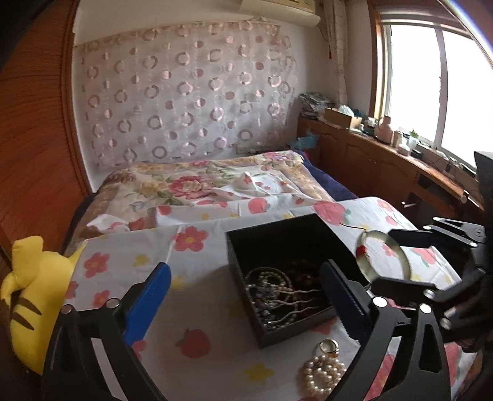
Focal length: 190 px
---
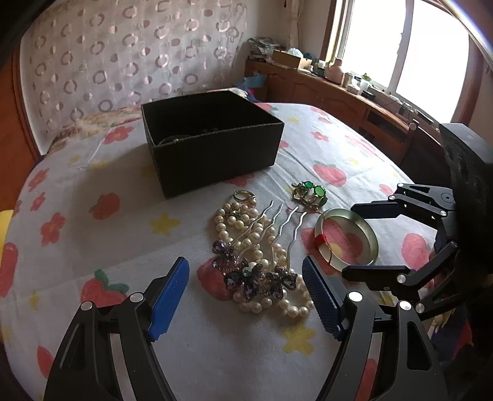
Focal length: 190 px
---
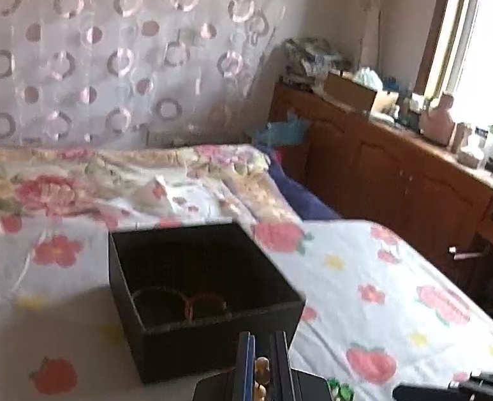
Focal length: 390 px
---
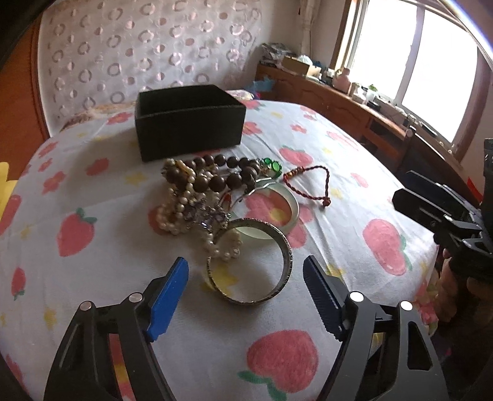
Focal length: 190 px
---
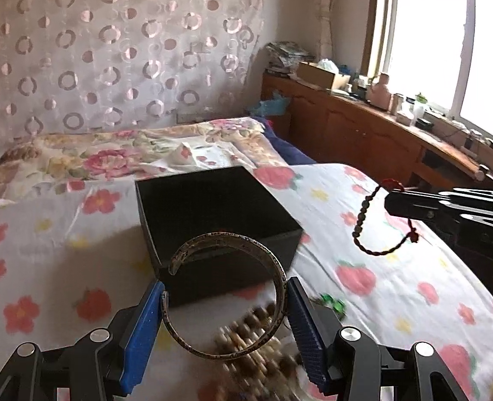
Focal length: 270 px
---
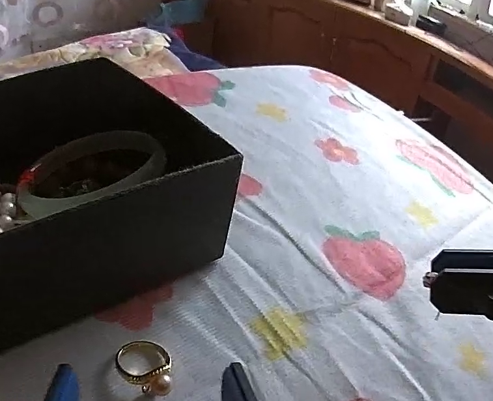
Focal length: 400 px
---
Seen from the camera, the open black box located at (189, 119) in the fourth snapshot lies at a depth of 0.18 metres.
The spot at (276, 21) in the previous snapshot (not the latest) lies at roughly 1.89 metres from the camera.
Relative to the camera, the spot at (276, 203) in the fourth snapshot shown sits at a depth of 0.18 metres.
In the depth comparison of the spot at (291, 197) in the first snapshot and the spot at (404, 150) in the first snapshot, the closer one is the spot at (291, 197) in the first snapshot.
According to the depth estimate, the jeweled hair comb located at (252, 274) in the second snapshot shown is 0.11 metres from the camera.
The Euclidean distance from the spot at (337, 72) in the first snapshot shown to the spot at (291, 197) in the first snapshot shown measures 1.82 metres.
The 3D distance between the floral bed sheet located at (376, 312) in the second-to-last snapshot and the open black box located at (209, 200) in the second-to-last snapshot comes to 0.22 metres.
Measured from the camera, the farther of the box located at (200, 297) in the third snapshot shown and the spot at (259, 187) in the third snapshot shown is the spot at (259, 187) in the third snapshot shown.
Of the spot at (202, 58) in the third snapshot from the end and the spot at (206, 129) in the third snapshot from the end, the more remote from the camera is the spot at (202, 58) in the third snapshot from the end.
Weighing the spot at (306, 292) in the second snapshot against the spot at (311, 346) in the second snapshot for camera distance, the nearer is the spot at (311, 346) in the second snapshot.
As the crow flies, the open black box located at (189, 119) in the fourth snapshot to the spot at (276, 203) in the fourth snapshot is 0.13 metres.
